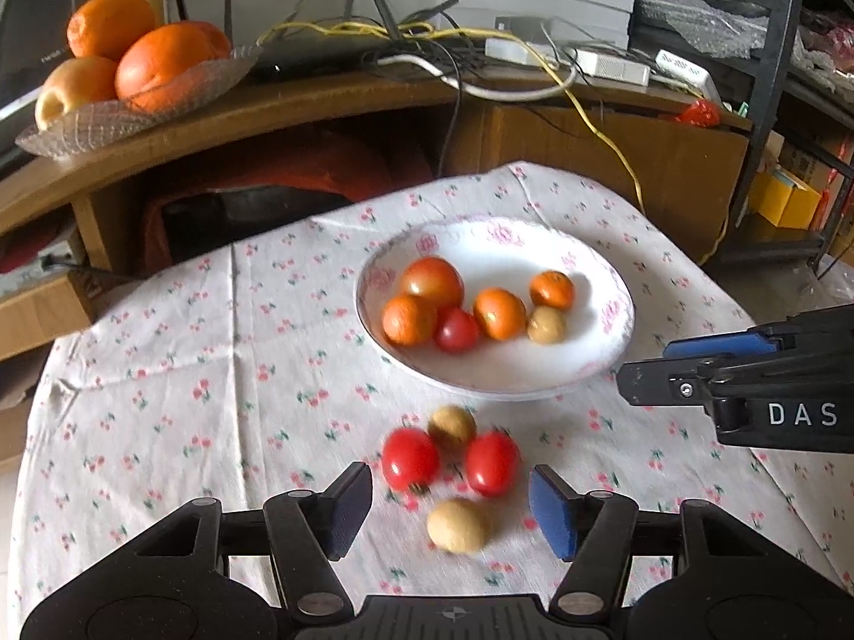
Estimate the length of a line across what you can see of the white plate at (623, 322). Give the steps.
Actual size ≈ 17.6 cm
Edge pixels: (356, 308), (634, 308)
Size in the image = 634 - 356 = 278 px
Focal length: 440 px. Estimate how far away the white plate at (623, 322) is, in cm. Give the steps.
Distance from the camera = focal length * actual size / size in the image = 440 * 17.6 / 278 = 27.9 cm
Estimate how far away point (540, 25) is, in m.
0.423
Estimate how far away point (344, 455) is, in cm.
23.0
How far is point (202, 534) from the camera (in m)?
0.074
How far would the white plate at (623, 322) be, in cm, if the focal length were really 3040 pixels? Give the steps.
Distance from the camera = focal length * actual size / size in the image = 3040 * 17.6 / 278 = 192.5 cm
